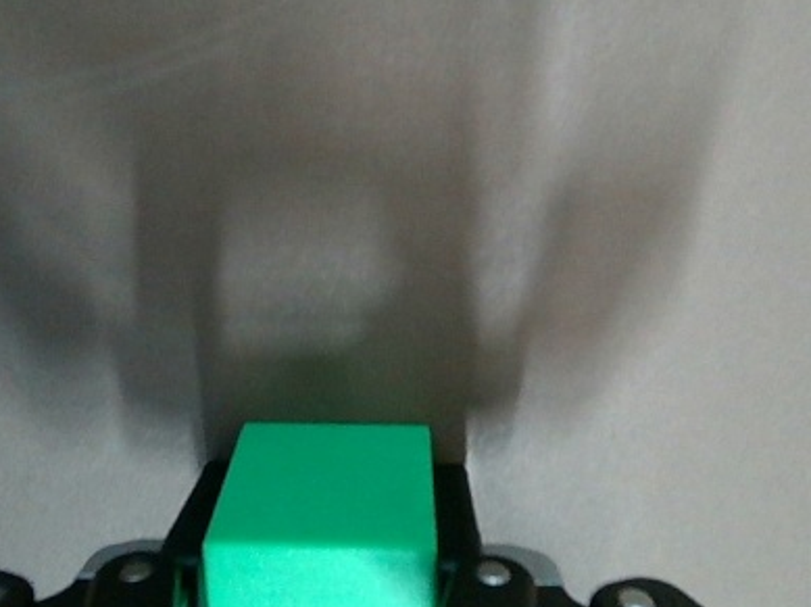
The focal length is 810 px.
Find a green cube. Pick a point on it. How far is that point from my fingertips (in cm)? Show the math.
Where the fingertips would meet: at (335, 544), depth ≈ 16.4 cm
Green cube: at (322, 532), depth ≈ 12.3 cm
Ahead = object depth - fingertip depth = 12.3 - 16.4 = -4.1 cm
Right of the fingertips ≈ 0.1 cm
Down from the fingertips ≈ -1.7 cm
Total distance = √(ahead² + right² + down²) = √((-4.1)² + 0.1² + (-1.7)²) = 4.4 cm
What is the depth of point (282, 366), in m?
0.151
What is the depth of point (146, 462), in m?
0.160
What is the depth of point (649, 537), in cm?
16.2
